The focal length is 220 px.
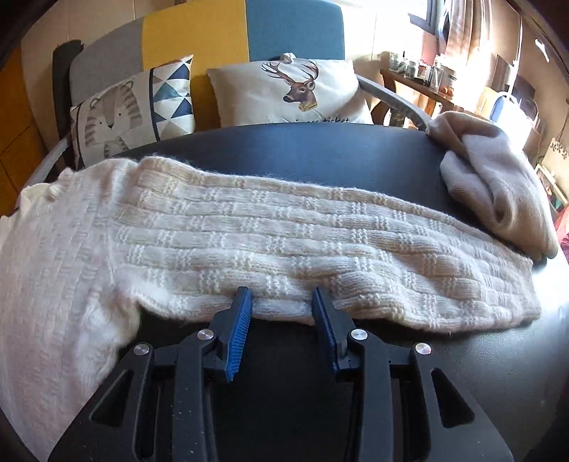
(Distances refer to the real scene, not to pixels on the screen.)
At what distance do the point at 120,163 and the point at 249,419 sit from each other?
10.08 inches

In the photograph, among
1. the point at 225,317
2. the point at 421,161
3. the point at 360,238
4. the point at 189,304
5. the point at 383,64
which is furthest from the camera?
the point at 383,64

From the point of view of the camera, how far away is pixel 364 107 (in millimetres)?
592

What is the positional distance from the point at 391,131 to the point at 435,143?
0.288 feet

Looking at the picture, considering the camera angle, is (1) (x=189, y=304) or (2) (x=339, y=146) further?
(2) (x=339, y=146)

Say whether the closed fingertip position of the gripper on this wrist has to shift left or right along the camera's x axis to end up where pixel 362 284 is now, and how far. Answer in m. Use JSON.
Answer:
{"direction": "right", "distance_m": 0.044}

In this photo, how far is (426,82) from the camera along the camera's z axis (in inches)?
26.27

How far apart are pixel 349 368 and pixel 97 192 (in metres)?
0.25

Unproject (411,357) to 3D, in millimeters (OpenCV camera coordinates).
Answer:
(49, 45, 62)

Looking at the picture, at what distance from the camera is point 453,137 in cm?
23.7

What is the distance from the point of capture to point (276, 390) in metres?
0.10

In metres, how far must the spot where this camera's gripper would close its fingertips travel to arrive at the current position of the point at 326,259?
0.04

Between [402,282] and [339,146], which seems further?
[339,146]

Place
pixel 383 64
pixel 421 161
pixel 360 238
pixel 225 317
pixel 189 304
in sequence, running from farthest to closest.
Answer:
pixel 383 64
pixel 421 161
pixel 360 238
pixel 189 304
pixel 225 317

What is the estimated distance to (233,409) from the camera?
0.09 metres

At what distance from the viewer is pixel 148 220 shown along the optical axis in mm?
148

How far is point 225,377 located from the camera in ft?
0.20

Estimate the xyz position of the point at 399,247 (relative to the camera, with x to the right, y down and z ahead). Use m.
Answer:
(0.081, 0.007, 0.133)

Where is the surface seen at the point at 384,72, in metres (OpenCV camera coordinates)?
(0.543, -0.861, 0.800)

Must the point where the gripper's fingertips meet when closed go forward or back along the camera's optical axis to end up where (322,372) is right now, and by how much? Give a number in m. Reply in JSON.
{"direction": "back", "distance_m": 0.028}

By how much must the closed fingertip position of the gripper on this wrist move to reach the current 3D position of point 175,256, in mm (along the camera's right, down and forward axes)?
(-70, -24, 2)

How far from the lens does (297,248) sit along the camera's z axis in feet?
0.45

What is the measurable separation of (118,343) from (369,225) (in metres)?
0.18

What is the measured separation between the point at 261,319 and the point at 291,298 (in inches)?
0.85

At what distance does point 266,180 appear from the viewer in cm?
17.7

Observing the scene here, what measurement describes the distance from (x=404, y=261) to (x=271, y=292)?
9.0 centimetres
